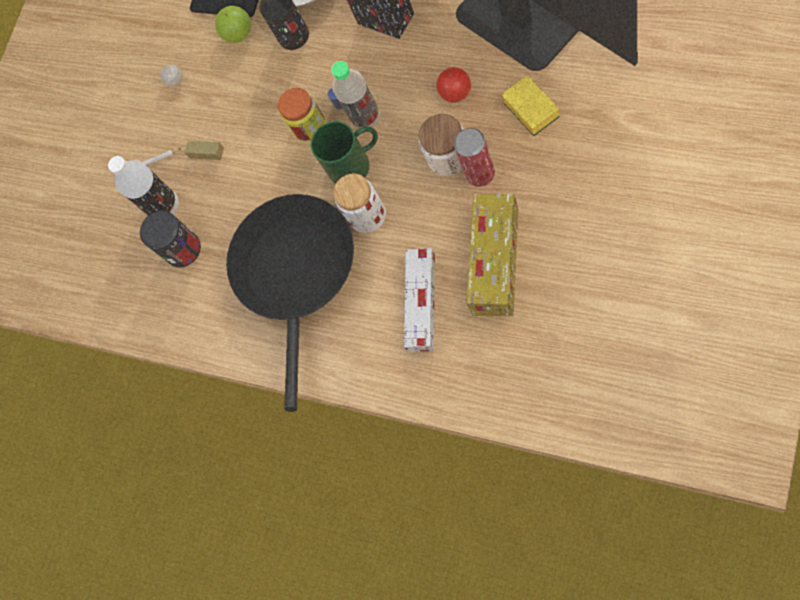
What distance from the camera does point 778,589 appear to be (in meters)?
2.213

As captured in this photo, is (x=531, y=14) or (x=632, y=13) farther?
(x=531, y=14)

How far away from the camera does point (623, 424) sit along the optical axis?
1.623m

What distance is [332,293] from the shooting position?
179.2cm

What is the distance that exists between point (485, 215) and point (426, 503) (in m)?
0.973

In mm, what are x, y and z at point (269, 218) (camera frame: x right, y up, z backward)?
(-241, 151, -1862)

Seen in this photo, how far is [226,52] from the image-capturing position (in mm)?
2020

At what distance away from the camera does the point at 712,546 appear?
2.269 metres

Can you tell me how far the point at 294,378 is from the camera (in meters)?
1.706

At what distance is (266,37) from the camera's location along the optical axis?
79.13 inches

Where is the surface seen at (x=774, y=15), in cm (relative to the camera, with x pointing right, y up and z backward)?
(66.3, 50.4, -178.1)

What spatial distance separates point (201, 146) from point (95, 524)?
3.892 feet

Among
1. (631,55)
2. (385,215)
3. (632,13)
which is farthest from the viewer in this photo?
(385,215)

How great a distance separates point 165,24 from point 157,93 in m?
0.160

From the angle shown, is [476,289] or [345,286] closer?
[476,289]

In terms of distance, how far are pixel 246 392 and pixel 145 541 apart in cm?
45.4

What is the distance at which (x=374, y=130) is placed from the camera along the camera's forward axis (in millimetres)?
1810
